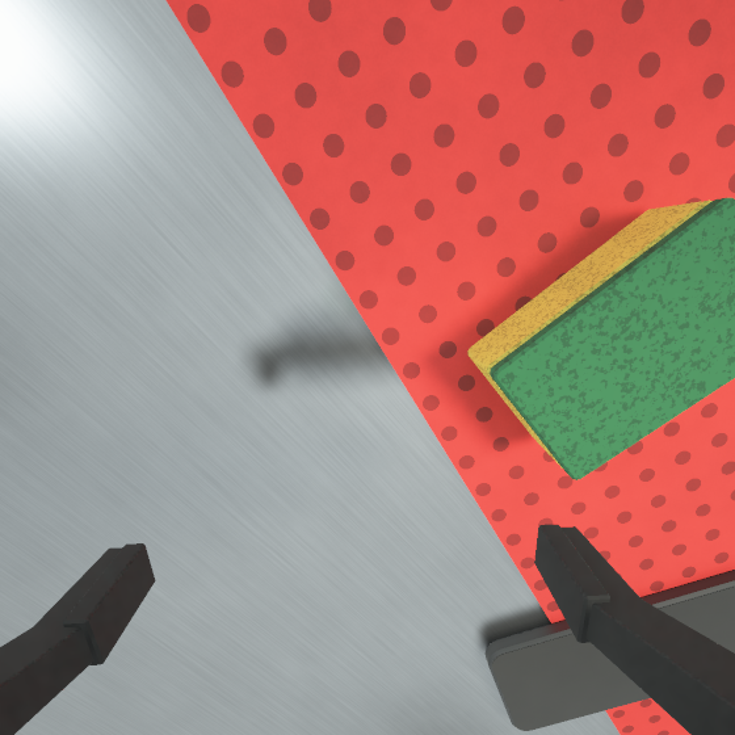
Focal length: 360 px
front-most of the sponge located at [622, 336], the phone located at [582, 675] ... the sponge
the surface at [330, 551] z distance from camera ... 198 millimetres
depth to the surface at [327, 215] ... 145 millimetres
the surface at [698, 336] z-depth ... 127 millimetres
the surface at [685, 75] depth from viewpoint ... 134 millimetres
the surface at [364, 432] z-depth ... 176 millimetres
the surface at [267, 680] depth value ... 226 millimetres
the surface at [684, 391] z-depth ... 133 millimetres
